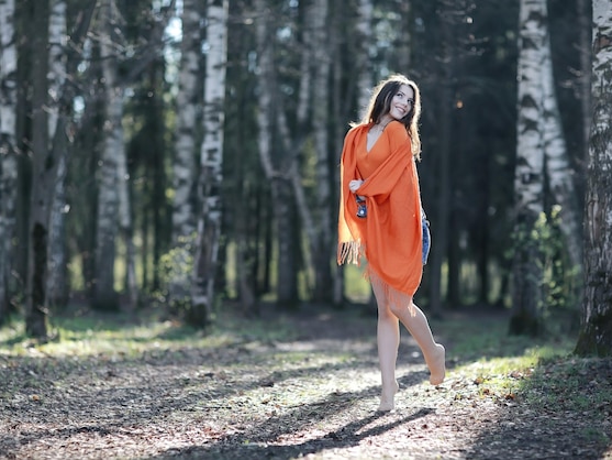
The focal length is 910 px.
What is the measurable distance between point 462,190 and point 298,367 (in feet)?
59.2

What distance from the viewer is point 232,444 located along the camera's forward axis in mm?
5735

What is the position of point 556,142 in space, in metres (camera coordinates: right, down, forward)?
(4.56, -1.59, 16.67)

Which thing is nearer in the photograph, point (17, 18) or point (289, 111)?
point (17, 18)

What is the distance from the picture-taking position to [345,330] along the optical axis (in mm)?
18662

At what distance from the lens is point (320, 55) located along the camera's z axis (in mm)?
22362

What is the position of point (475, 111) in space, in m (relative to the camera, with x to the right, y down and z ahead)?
(4.88, -3.40, 26.36)

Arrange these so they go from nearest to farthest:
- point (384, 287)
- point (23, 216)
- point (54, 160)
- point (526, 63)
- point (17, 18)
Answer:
1. point (384, 287)
2. point (54, 160)
3. point (526, 63)
4. point (17, 18)
5. point (23, 216)

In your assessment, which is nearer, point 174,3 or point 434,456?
point 434,456

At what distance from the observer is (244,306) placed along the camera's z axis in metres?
20.2

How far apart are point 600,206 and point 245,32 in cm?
1428

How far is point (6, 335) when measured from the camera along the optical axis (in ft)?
39.7

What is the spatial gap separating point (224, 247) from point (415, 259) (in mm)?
17156

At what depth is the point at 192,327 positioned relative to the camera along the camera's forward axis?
14.7 metres

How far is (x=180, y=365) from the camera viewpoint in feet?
32.6

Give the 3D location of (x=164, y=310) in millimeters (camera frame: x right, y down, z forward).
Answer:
(-2762, 1574, 17779)

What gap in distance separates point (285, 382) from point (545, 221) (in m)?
6.30

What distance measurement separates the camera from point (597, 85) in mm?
8158

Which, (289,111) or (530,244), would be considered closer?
(530,244)

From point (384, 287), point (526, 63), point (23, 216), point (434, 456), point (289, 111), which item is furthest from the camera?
point (289, 111)

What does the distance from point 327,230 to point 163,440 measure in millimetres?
19520

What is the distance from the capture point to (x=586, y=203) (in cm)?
816

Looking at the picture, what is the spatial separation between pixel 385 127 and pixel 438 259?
14444 millimetres
